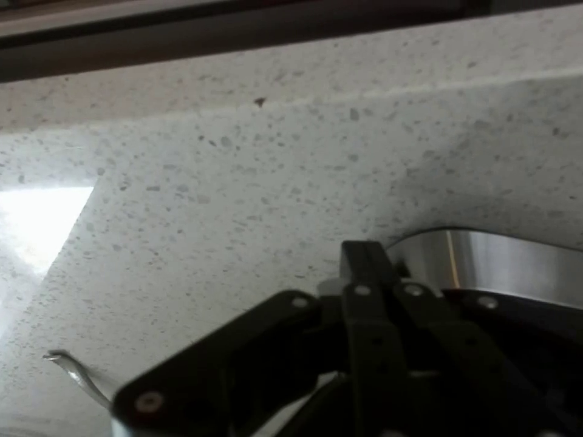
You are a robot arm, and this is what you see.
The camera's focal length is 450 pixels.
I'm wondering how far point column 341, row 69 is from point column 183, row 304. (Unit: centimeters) 17.0 cm
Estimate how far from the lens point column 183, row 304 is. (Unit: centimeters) 26.3 cm
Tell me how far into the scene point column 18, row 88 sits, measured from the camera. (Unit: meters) 0.194 m
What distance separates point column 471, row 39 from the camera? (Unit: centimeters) 15.2 cm
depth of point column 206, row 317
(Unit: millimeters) 273 mm
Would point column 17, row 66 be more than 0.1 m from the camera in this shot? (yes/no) Yes
